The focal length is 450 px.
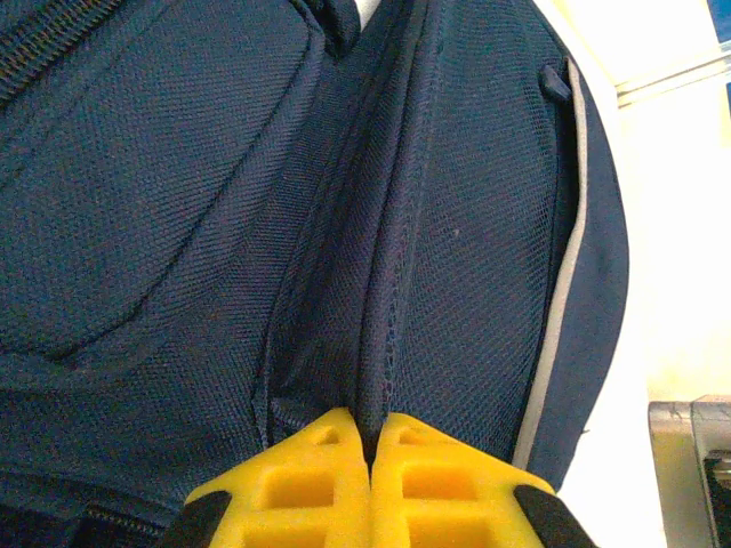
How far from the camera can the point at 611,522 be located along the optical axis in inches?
17.58

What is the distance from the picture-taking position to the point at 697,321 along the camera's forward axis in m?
0.624

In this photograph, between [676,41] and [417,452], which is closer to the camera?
[417,452]

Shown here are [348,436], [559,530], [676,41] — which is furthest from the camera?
[676,41]

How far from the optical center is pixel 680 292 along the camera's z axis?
0.640 metres

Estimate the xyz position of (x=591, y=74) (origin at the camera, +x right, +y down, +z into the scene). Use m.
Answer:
(0.302, -0.266, 0.597)

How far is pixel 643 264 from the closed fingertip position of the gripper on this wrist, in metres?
0.718

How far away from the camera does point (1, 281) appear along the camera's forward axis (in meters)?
0.093

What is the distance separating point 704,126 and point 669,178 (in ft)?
0.270

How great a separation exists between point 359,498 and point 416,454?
0.58 inches

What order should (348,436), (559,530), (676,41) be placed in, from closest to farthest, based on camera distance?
(559,530) < (348,436) < (676,41)

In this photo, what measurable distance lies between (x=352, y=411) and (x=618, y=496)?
1.669 ft

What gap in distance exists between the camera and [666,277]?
0.654 meters

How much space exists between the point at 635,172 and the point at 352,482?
781 millimetres

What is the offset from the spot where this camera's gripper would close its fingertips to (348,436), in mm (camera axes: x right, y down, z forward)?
(-5, -6, -13)

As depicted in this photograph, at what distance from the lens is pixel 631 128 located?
27.82 inches

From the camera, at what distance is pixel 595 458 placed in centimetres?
43.5

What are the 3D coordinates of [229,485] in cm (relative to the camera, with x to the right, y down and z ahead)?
(-2.0, 3.1, 6.5)

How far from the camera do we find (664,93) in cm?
67.4

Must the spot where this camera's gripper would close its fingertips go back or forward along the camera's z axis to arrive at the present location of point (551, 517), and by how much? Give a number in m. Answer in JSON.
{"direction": "back", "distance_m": 0.037}

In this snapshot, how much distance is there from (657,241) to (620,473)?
35.9 cm

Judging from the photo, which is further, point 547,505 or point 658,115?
point 658,115

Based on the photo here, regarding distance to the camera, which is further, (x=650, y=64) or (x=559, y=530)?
(x=650, y=64)

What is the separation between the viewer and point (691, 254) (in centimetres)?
63.6

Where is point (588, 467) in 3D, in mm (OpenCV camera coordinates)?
(210, 183, 420)
